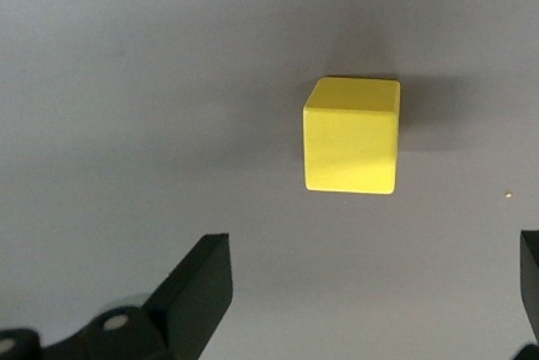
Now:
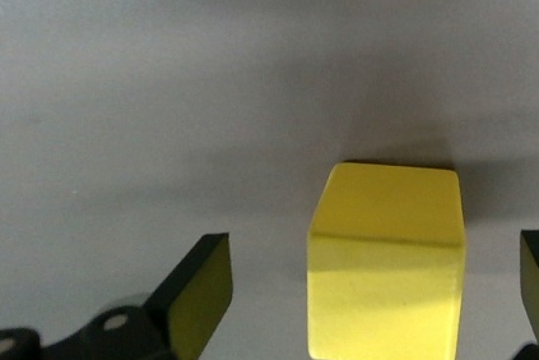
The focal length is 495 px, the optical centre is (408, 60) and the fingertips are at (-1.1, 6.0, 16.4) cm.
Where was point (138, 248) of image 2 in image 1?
[195, 134]
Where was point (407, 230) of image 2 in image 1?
[363, 107]
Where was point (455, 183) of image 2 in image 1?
[398, 87]
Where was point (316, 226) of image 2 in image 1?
[309, 105]
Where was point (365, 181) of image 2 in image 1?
[339, 86]
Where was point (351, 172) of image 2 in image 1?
[330, 82]
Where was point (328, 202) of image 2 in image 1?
[315, 96]
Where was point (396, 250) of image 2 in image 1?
[356, 117]
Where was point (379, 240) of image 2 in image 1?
[346, 112]
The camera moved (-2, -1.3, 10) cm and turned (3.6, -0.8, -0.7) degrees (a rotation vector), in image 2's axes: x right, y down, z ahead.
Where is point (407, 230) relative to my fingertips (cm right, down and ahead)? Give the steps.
In image 1: (363, 107)
Lens distortion: small
With the camera's turn undone = (363, 107) rotated by (-3.6, 0.8, 0.7) degrees = (369, 138)
Disparity in y = 138 - 230 = -92 px
Pixels from centre = 138 - 60 = 78 px
Depth = (focal length · move down - pixels from centre · move ahead) / disparity = (495 · (-1.3) - 78 · 10) / (-92) = (-643.5 - 780) / (-92) = -1423.5 / (-92) = 15.5 cm
Right of the camera = (x - centre x) · depth / focal length = (407 - 408) · 15.5 / 495 = 0.0 cm
Down from the camera = (y - centre y) · depth / focal length = (230 - 60) · 15.5 / 495 = 5.3 cm
From the fingertips = (right, down, depth) - fingertips = (0.0, 5.3, 15.5) - (-1.1, 6.0, 16.4) = (1.1, -0.7, -0.9) cm
Between the fingers? yes
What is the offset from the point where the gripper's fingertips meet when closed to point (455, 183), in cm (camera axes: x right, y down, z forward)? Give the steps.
In image 1: (398, 87)
Lens distortion: small
With the camera's turn undone = (398, 87) rotated by (-3.6, 0.8, 0.7) degrees = (404, 118)
Disparity in y = 118 - 183 = -65 px
Pixels from centre = 118 - 60 = 58 px
Depth = (focal length · move down - pixels from centre · move ahead) / disparity = (495 · (-1.3) - 58 · 10) / (-65) = (-643.5 - 580) / (-65) = -1223.5 / (-65) = 18.8 cm
Right of the camera = (x - centre x) · depth / focal length = (455 - 408) · 18.8 / 495 = 1.8 cm
Down from the camera = (y - centre y) · depth / focal length = (183 - 60) · 18.8 / 495 = 4.7 cm
From the fingertips = (right, down, depth) - fingertips = (1.8, 4.7, 18.8) - (-1.1, 6.0, 16.4) = (2.9, -1.3, 2.4) cm
Between the fingers? no
